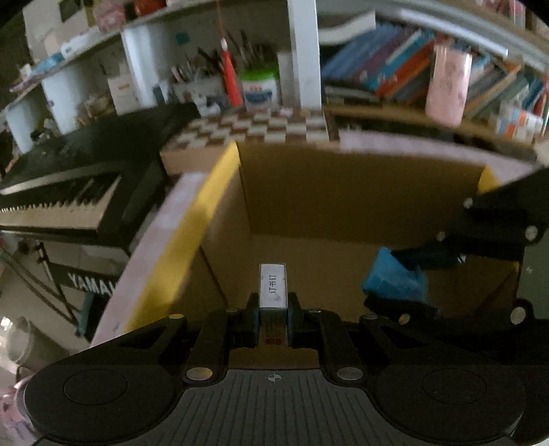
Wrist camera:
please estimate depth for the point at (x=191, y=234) 15.3 centimetres
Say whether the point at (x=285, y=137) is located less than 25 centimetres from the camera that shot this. nope
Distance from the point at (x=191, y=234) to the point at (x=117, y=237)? 25.0 centimetres
